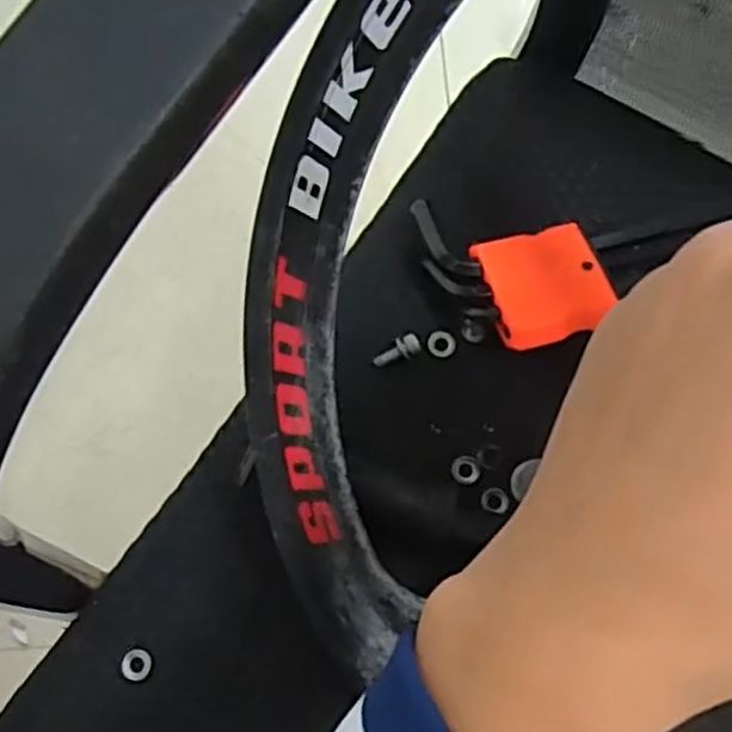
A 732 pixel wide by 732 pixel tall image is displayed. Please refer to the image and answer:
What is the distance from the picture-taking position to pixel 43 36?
0.514 ft

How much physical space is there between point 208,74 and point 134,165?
0.025m

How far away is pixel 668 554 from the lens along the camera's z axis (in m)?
0.139

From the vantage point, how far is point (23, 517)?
88.5 centimetres

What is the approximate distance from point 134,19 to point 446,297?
0.220m

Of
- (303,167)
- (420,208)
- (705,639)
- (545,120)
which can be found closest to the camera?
(705,639)

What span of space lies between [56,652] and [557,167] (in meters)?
0.326

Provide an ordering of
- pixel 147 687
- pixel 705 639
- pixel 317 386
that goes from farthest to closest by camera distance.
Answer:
pixel 147 687 → pixel 317 386 → pixel 705 639

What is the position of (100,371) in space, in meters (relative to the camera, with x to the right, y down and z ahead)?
(-0.312, 0.007, 0.882)

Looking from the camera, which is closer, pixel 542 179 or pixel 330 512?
pixel 330 512

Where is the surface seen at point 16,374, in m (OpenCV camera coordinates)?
(-0.072, 0.002, 0.153)

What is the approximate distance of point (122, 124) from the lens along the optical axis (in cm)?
15.2

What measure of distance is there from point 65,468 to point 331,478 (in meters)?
0.711

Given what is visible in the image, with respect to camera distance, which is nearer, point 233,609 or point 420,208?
point 233,609

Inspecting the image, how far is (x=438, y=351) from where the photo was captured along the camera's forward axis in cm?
34.8

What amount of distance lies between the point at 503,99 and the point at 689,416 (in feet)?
0.972

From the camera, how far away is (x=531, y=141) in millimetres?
389

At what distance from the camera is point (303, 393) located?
27.7cm

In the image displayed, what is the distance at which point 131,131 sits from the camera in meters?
0.151

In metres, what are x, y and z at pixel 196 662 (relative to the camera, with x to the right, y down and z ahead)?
(-0.070, 0.122, 0.312)

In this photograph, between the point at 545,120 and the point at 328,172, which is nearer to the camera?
the point at 328,172

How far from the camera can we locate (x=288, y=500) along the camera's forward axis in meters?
0.280

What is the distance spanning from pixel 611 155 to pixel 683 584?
30.4cm
